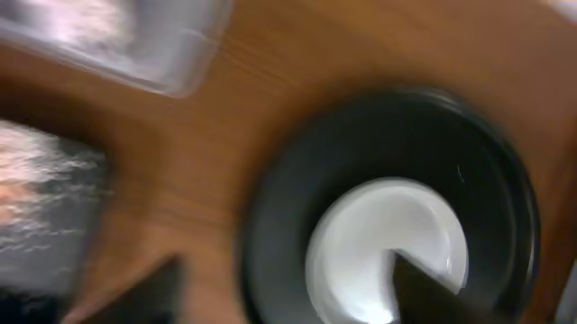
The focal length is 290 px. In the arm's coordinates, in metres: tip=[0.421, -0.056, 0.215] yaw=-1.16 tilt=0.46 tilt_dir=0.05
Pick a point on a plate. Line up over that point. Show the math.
Plate: at (388, 243)
Spot straight below the gripper: (253, 186)
Offset right in the image ~ 0.155 m
Offset up in the image ~ -0.067 m
Image right, in the arm's axes = (cos(yaw), sin(yaw)) = (cos(-1.16), sin(-1.16)) = (0.399, -0.917)
Image up, in the arm's axes = (-sin(yaw), cos(yaw)) = (0.917, 0.399)
Move = offset right * image right + offset up * image up = 0.155 * (0.399, -0.917) + (-0.067) * (0.917, 0.399) = (0.000, -0.169) m
Target = tip + move = (0.421, -0.056) + (0.000, -0.169) = (0.421, -0.225) m
Length of the move = sqrt(0.000**2 + (-0.169)**2) = 0.169 m
Lined up already (within 0.02 m)? 0.169 >= 0.02, so no
